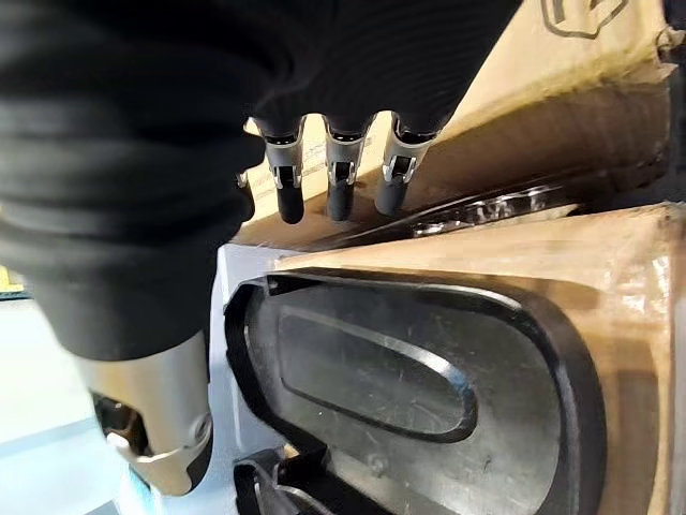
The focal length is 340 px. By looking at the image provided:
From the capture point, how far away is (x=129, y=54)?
0.04 metres

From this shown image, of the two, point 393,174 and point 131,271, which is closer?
point 131,271

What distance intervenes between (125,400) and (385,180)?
130 mm

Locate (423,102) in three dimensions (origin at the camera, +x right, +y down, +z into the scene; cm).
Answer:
(2.4, -4.2, 8.4)

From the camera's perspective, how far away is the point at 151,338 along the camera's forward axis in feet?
0.21

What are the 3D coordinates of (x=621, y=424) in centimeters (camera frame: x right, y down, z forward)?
(12.0, 6.1, 13.7)

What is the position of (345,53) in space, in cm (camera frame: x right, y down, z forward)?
(0.4, -4.2, 6.5)

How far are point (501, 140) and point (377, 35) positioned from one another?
0.14 metres

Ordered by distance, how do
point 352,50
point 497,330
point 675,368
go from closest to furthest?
point 352,50
point 675,368
point 497,330

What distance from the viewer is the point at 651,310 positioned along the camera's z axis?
0.13 meters

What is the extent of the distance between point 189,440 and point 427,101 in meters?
0.10

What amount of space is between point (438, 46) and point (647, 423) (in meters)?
0.16

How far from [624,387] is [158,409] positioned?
0.555 ft

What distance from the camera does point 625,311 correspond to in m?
0.14

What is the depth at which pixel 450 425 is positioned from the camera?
207 mm

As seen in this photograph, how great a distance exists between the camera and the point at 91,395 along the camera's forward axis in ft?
0.23

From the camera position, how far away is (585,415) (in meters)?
0.13

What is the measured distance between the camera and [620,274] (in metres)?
0.14

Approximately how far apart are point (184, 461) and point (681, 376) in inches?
6.86

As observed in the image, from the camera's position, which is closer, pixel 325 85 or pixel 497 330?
pixel 325 85

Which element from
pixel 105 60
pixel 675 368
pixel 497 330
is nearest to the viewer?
pixel 105 60

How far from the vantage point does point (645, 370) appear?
13.1 cm

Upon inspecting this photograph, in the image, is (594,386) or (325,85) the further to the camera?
(594,386)
